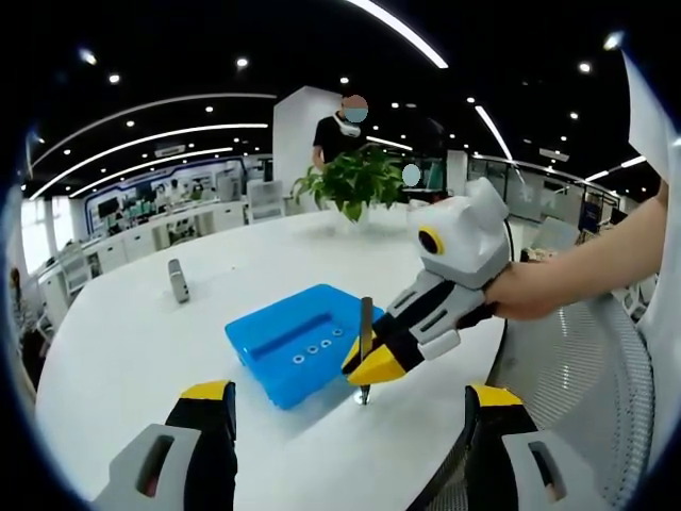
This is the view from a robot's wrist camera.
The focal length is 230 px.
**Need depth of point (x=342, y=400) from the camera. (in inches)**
Close to 8.4 inches.

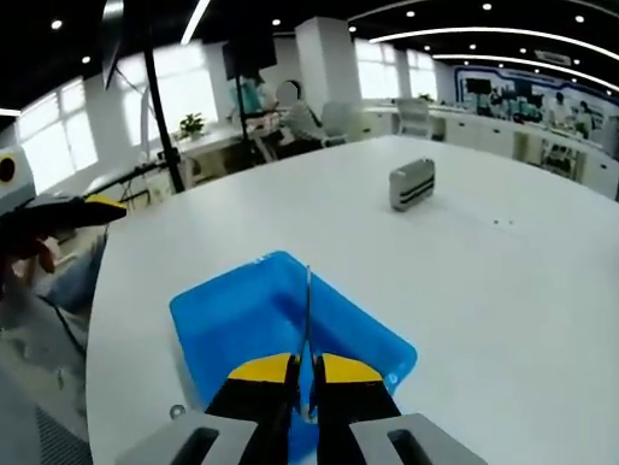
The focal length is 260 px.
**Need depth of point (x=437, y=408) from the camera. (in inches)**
Close to 5.3 inches.

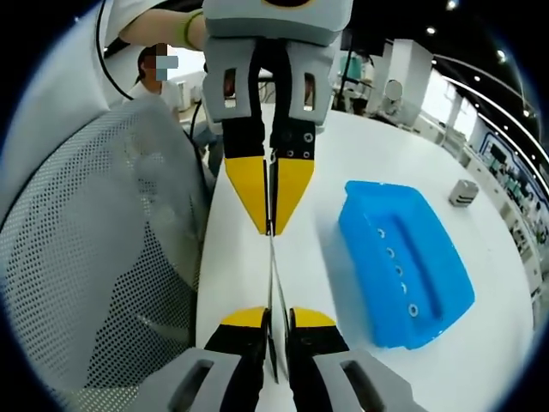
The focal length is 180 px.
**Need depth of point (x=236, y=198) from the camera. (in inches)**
Close to 8.7 inches.

